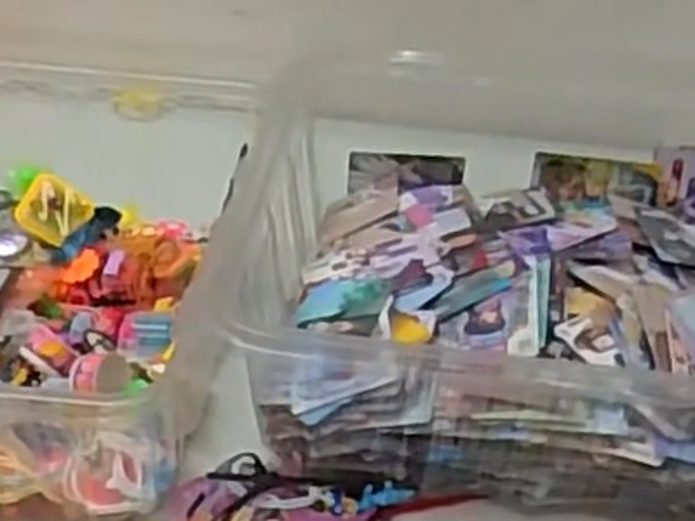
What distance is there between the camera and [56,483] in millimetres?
549

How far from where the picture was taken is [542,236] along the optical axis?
0.70 m

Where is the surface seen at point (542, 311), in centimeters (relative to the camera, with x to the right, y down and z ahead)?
(11.2, 3.0, 59.8)

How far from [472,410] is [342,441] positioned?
7.9 cm

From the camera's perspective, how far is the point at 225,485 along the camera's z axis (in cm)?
57.1

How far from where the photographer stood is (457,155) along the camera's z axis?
790 mm

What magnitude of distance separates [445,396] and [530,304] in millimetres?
85

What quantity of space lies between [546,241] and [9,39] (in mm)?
770

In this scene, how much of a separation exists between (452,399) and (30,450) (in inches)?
9.52

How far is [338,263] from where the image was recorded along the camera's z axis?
0.68 meters

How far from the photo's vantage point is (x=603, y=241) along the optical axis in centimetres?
69.7

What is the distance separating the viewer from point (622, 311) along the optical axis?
61.2 cm

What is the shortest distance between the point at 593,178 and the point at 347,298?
0.835 ft

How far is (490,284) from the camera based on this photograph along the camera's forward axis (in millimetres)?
625

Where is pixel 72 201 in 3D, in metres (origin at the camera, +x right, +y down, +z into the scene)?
(-0.200, -0.042, 0.760)

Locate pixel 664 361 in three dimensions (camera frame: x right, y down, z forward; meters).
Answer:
(0.179, 0.058, 0.583)

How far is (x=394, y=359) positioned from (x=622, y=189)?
0.983 ft

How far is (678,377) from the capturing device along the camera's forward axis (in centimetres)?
57.0
